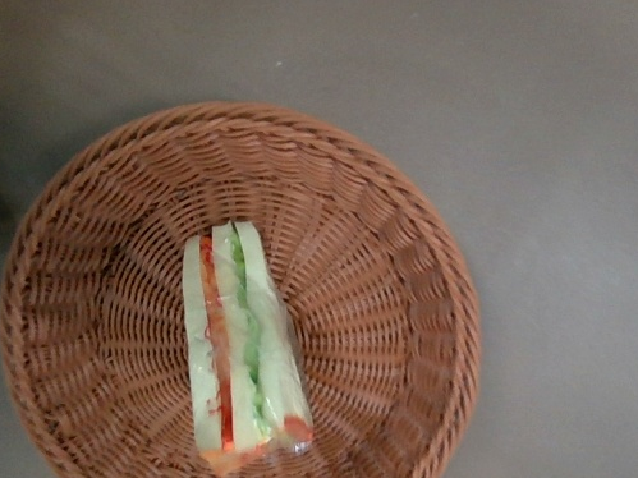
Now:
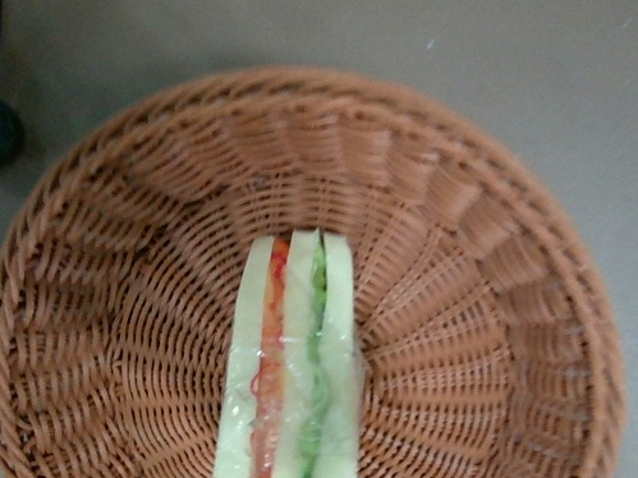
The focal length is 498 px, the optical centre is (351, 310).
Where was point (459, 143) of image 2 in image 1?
[305, 131]
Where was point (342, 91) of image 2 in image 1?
[214, 115]
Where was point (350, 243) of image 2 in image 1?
[257, 223]
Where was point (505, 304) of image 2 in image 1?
[383, 240]
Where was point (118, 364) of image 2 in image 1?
[109, 360]
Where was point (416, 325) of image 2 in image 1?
[321, 271]
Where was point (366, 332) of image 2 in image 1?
[286, 286]
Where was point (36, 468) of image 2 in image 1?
[67, 448]
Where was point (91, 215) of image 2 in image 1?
[60, 248]
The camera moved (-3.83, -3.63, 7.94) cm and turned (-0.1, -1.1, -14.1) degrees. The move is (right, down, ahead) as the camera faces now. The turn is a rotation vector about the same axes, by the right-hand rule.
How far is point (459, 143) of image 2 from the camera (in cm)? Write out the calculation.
Match in image 1: (305, 131)
Lens distortion: small
With the camera's turn undone = (305, 131) rotated by (0.1, 1.1, 14.1) degrees = (360, 126)
Parallax in x = 360 - 459 = -99 px
Pixels from centre = 360 - 351 = 9 px
Depth = (focal length * move right - pixels from centre * move ahead) / parallax = (498 * (-3.83) - 9 * 7.94) / (-99) = (-1907.34 - 71.46) / (-99) = -1978.8 / (-99) = 20.0 cm
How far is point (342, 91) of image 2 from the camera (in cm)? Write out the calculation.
Match in image 1: (214, 115)
Lens distortion: small
With the camera's turn undone = (214, 115) rotated by (0.1, 1.1, 14.1) degrees = (275, 89)
Parallax in x = 275 - 342 = -67 px
Pixels from centre = 275 - 351 = -76 px
Depth = (focal length * move right - pixels from centre * move ahead) / parallax = (498 * (-3.83) - (-76) * 7.94) / (-67) = (-1907.34 - (-603.44)) / (-67) = -1303.9 / (-67) = 19.5 cm
